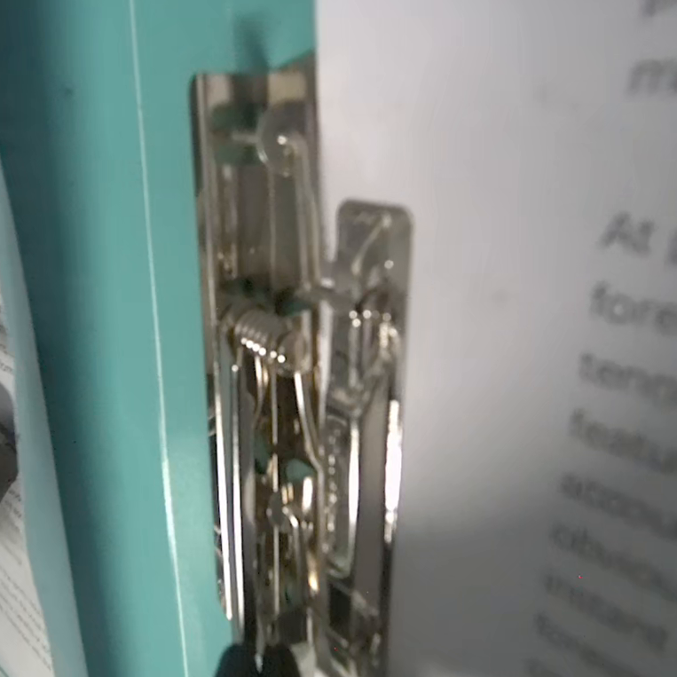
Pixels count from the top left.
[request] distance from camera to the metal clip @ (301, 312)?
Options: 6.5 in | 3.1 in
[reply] 3.1 in
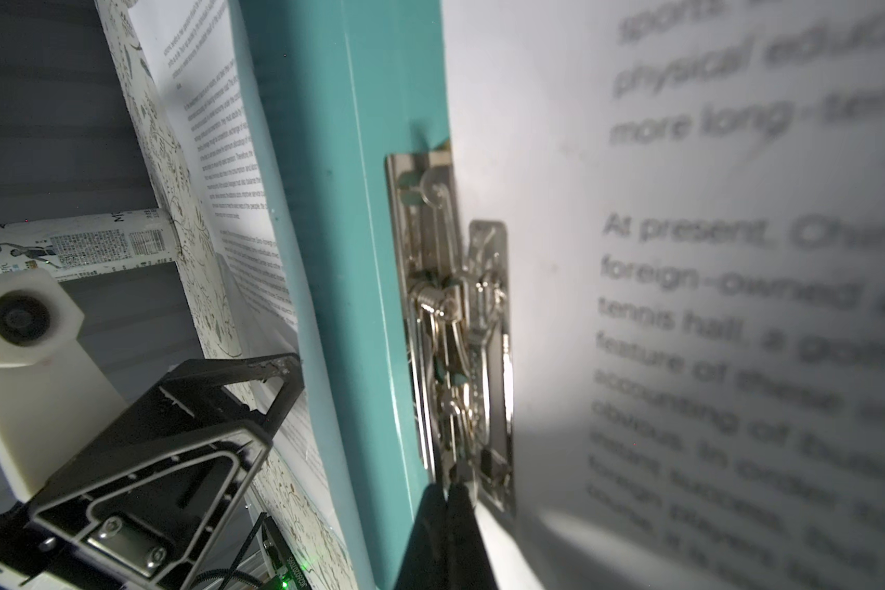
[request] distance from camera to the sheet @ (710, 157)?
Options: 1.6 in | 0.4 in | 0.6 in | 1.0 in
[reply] 1.6 in
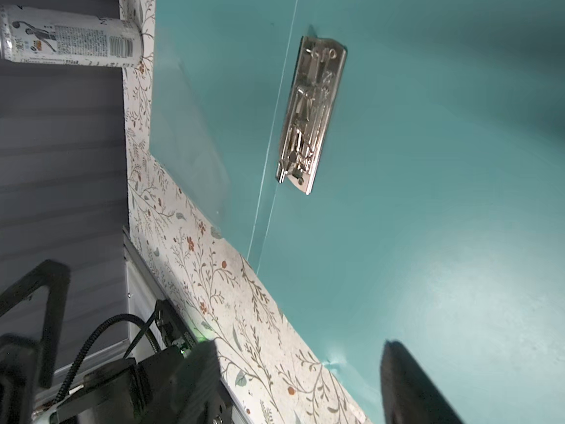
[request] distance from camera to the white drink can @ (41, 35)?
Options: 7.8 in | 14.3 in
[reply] 14.3 in
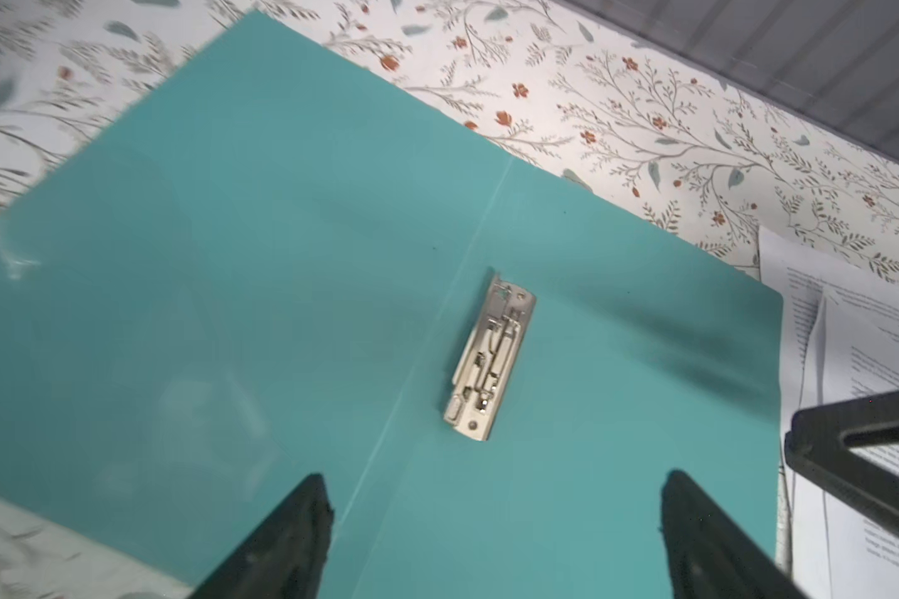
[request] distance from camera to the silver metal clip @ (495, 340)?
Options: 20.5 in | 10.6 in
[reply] 10.6 in
